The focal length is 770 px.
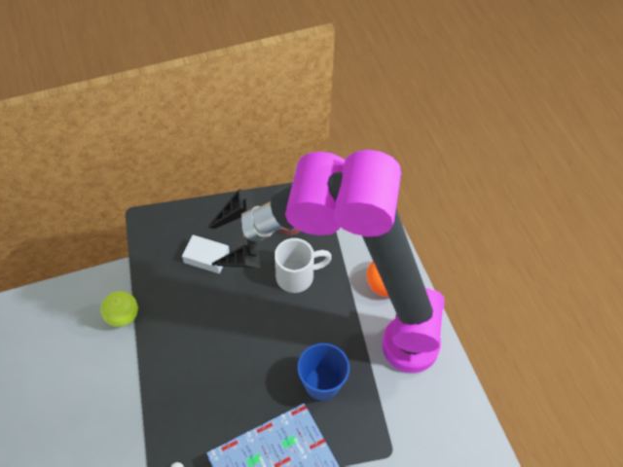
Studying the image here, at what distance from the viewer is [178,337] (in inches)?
56.55

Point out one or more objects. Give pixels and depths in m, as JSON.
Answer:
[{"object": "cup", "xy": [323, 370], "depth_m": 1.402}, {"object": "mug", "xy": [295, 260], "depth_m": 1.523}, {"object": "box", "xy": [204, 253], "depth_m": 1.504}]

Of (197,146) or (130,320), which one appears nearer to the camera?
(130,320)

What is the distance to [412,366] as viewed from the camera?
54.41 inches

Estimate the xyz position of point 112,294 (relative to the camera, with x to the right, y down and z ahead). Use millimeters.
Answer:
(-369, 113, 1418)

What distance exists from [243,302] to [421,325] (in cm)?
36.6

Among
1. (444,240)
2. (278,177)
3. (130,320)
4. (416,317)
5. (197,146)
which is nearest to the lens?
(416,317)

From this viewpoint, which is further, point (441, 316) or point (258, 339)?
point (258, 339)

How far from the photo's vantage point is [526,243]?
2499mm

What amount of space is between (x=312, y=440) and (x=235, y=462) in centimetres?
13.5

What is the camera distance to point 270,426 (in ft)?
4.304

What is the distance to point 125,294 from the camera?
1.421 meters

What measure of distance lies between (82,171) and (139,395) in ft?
2.150

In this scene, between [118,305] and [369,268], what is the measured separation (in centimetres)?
47.3

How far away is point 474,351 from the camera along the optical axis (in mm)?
2293

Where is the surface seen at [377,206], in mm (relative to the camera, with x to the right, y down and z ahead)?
(85, -35, 1001)

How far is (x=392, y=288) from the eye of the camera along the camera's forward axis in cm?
120.2

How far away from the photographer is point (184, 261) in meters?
1.516
